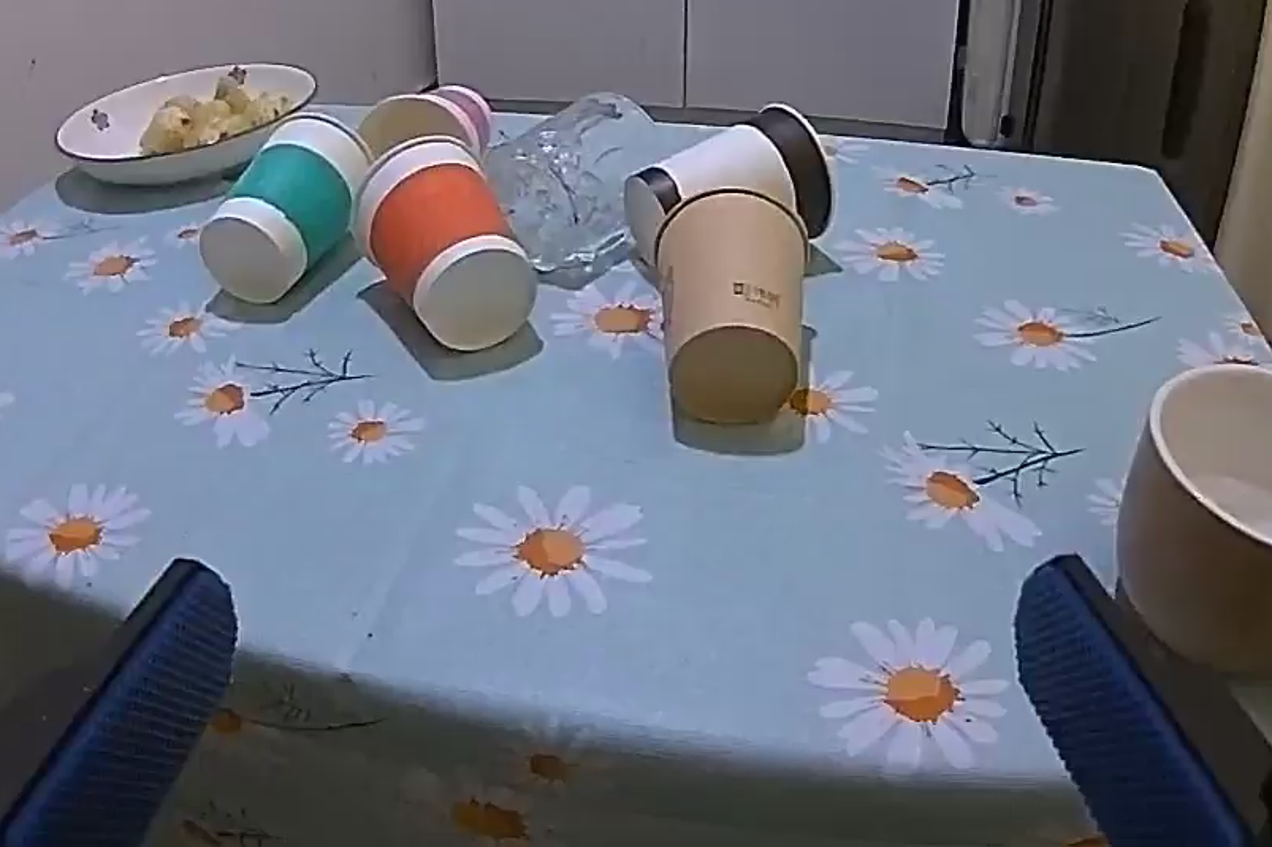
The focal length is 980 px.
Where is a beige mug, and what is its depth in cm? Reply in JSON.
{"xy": [1268, 499], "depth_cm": 29.9}
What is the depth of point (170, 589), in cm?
10.0
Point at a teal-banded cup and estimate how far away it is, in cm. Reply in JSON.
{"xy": [292, 206], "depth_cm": 47.1}
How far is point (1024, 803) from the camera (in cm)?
23.8
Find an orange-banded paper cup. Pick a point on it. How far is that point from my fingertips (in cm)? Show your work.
Where the fingertips would meet: at (626, 572), depth ≈ 12.9 cm
Orange-banded paper cup: at (441, 243), depth ≈ 42.2 cm
Ahead = object depth - fingertip depth = 42.2 - 12.9 = 29.3 cm
Right of the fingertips ≈ -7.9 cm
Down from the fingertips ≈ -6.3 cm
Total distance = √(ahead² + right² + down²) = √(29.3² + (-7.9)² + (-6.3)²) = 31.0 cm
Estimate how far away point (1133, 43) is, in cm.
113.5
